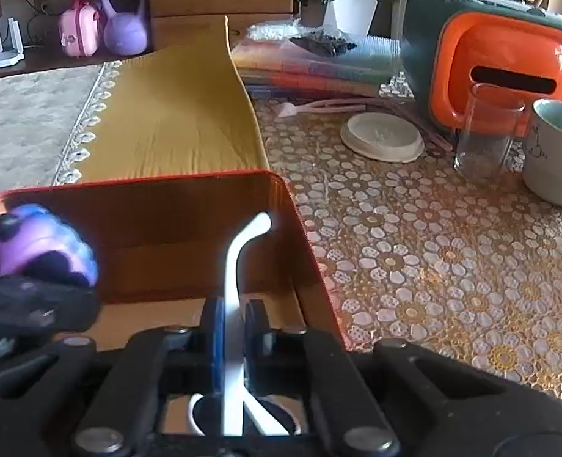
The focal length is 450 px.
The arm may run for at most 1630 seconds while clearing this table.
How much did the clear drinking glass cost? The photo can't show what the glass cost, so I can't tell.
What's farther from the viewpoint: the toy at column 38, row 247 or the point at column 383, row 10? the point at column 383, row 10
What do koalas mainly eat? Koalas mainly eat eucalyptus leaves.
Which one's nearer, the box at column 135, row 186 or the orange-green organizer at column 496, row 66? the box
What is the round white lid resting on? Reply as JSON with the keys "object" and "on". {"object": "round white lid", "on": "flower-patterned tablecloth"}
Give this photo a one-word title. Tabletop
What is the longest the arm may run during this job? 1630 seconds
